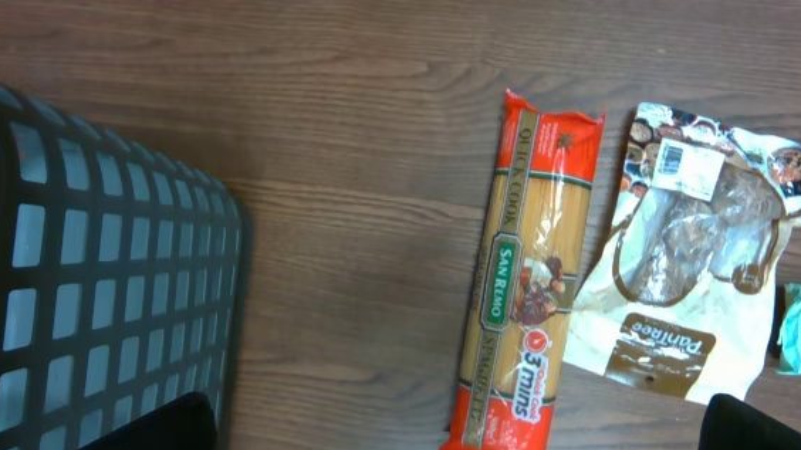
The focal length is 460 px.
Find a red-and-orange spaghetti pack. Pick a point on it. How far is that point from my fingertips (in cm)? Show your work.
Where the fingertips would meet: pixel (446, 420), depth ≈ 9.5 cm
Red-and-orange spaghetti pack: pixel (526, 278), depth ≈ 36.8 cm
Ahead = object depth − fingertip depth = 36.8 − 9.5 = 27.3 cm
Right of the fingertips ≈ 6.0 cm
Down from the fingertips ≈ -1.6 cm
Total distance = √(ahead² + right² + down²) = √(27.3² + 6.0² + (-1.6)²) = 28.0 cm
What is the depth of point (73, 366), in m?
0.225
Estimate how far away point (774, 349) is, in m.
0.377
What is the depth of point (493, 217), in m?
0.387
